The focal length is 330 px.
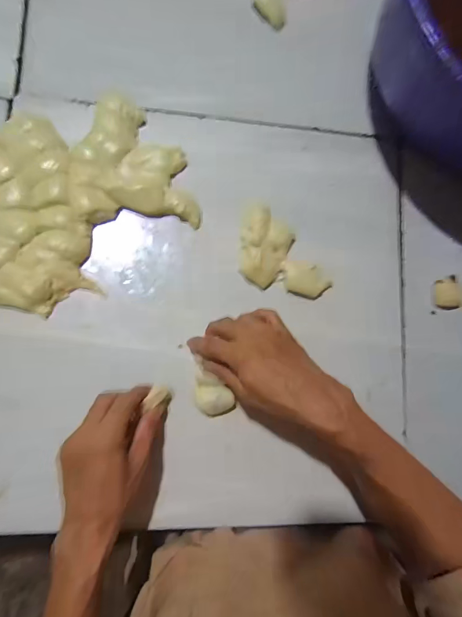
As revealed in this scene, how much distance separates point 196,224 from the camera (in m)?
0.415

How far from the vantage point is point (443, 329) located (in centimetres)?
50.6

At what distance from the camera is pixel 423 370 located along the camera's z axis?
534 mm

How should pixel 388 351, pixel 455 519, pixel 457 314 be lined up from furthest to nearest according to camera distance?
pixel 457 314
pixel 388 351
pixel 455 519

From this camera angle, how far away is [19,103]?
421 mm

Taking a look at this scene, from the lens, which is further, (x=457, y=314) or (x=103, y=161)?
(x=457, y=314)

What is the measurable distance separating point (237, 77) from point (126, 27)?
0.226 meters

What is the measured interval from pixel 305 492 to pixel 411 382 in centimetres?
26.8

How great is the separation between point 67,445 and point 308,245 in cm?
35.9

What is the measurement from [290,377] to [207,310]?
0.641 ft

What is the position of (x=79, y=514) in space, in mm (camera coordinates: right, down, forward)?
(-131, 178, 284)

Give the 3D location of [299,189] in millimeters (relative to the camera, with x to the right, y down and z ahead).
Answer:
(91, -158, 451)

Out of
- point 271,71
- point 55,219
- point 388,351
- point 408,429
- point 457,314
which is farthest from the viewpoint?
point 271,71

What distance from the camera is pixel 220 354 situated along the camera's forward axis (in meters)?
0.332

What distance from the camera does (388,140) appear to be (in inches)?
18.37

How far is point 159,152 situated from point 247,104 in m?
0.432

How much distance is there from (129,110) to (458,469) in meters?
0.676

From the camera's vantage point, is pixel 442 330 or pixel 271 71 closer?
pixel 442 330

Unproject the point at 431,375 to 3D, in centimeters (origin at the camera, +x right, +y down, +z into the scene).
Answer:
(31.8, 10.6, 52.6)

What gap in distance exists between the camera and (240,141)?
45.3 cm

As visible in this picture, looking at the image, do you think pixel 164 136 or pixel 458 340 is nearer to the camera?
pixel 164 136

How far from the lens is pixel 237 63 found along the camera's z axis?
0.706 m

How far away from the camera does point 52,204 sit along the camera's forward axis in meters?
0.386
